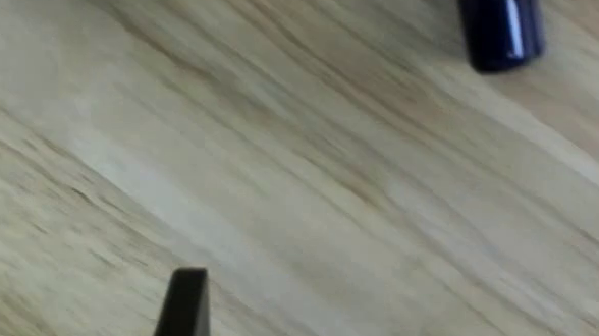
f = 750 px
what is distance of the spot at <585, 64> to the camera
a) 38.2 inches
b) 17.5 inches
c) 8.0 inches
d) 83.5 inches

c) 8.0 inches

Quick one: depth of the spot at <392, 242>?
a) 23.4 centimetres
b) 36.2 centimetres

a) 23.4 centimetres

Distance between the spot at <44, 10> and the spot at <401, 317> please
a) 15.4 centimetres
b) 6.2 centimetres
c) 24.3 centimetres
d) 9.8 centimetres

a) 15.4 centimetres

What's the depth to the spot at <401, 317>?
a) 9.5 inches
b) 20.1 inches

a) 9.5 inches

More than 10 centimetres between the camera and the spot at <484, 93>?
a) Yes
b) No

a) Yes

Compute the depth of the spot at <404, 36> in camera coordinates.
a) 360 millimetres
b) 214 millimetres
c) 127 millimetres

b) 214 millimetres

